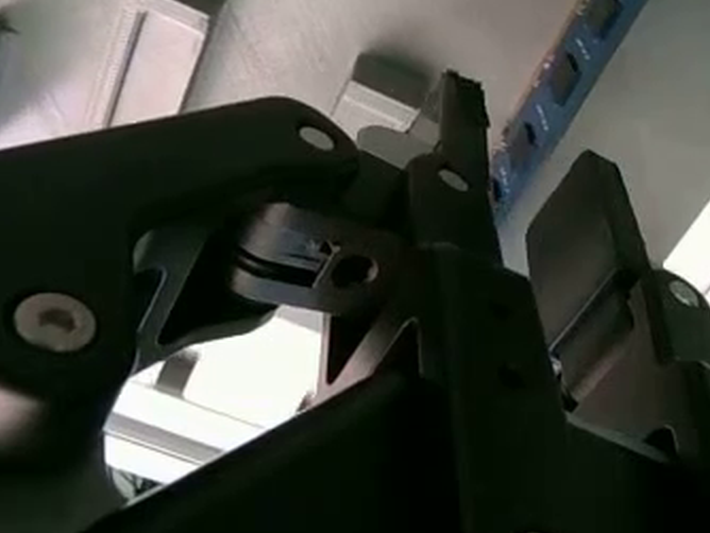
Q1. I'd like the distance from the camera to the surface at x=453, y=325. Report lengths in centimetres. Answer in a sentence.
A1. The distance between the lens and the surface at x=453, y=325 is 8.7 centimetres.

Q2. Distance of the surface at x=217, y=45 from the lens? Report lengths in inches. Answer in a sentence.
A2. Looking through the camera, the surface at x=217, y=45 is about 7.2 inches away.

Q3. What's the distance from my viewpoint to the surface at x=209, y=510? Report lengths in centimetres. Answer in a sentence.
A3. The depth of the surface at x=209, y=510 is 6.8 centimetres.

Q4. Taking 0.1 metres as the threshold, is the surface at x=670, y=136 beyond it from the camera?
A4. Yes

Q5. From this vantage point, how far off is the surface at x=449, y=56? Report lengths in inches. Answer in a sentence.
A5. The surface at x=449, y=56 appears at a camera distance of 7.1 inches.

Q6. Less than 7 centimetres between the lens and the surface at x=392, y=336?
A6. No

